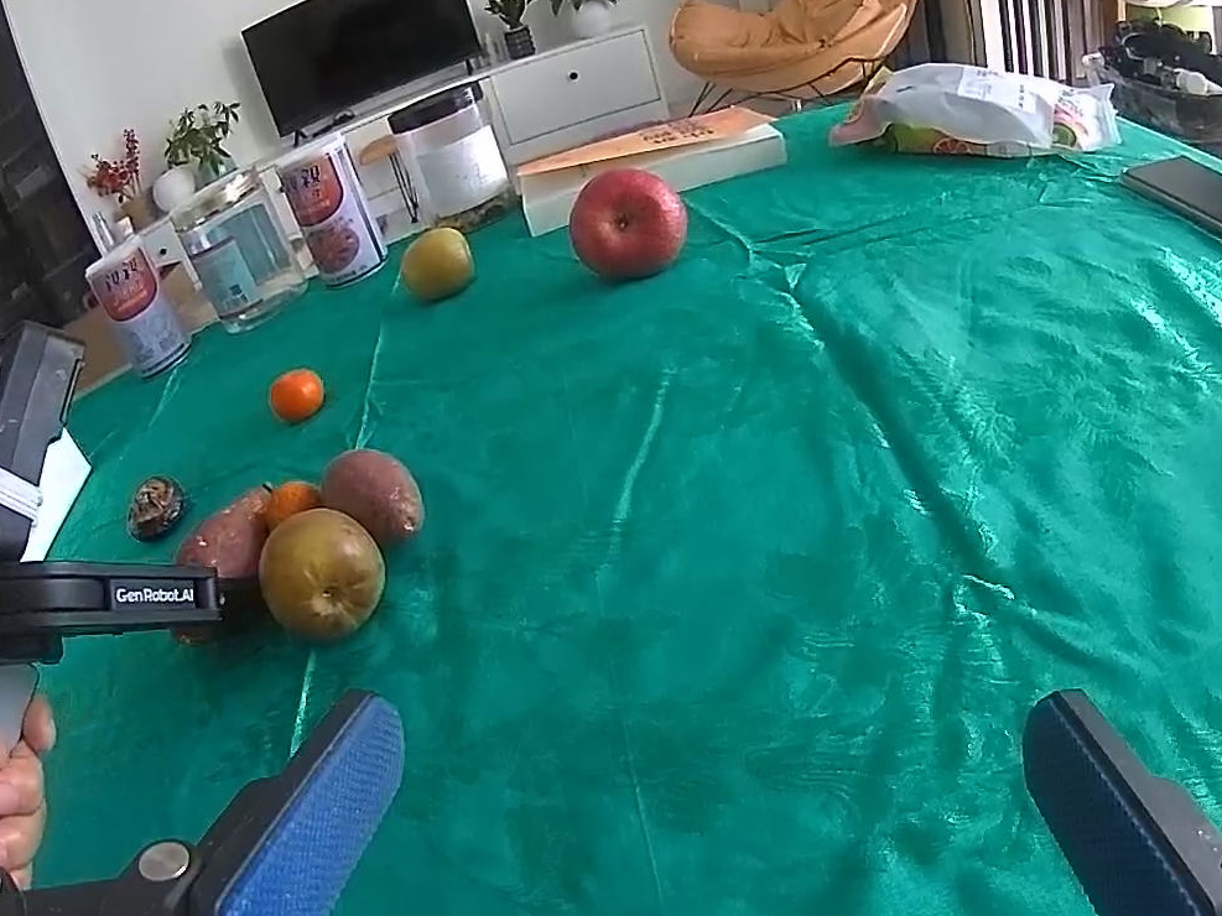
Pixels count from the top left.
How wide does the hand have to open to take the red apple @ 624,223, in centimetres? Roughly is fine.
About 7 cm.
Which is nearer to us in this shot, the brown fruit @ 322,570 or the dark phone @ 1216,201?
The brown fruit.
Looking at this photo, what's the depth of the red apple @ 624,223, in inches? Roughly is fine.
About 16 in.
